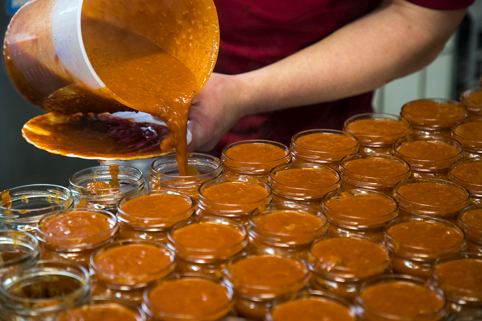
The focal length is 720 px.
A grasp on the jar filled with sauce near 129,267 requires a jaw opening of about 8.0 cm.
